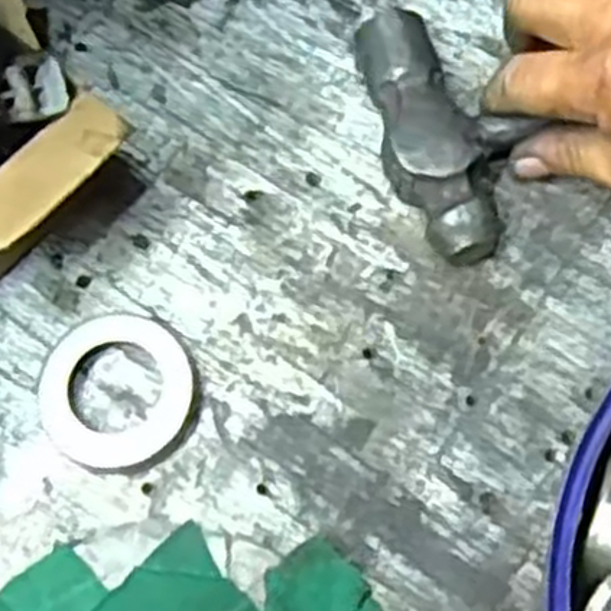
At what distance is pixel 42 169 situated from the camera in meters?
0.381

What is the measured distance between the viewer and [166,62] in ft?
1.530

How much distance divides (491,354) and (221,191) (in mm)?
128

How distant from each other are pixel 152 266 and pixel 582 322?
0.173 metres

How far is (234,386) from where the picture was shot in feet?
1.384

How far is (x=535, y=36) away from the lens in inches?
15.91

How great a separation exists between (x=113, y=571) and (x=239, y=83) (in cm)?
20.6

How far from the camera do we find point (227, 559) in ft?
1.310

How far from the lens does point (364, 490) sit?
409mm

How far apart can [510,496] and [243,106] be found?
7.61 inches

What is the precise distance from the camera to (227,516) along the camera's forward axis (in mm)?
406

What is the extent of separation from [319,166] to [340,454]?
0.120 m

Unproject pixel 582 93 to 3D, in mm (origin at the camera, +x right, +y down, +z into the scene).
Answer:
(97, -74, 370)

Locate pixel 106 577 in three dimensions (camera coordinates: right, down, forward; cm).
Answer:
(-7.1, 9.5, 39.6)

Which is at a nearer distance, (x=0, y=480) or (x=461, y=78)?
(x=0, y=480)

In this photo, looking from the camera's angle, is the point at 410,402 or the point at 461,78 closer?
the point at 410,402

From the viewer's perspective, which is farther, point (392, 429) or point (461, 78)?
point (461, 78)

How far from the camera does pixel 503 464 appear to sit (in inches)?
16.23

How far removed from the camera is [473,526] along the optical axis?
40.6cm

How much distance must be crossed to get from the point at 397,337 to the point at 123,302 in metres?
0.110

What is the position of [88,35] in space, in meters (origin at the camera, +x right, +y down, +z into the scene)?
(-0.097, -0.121, 0.471)
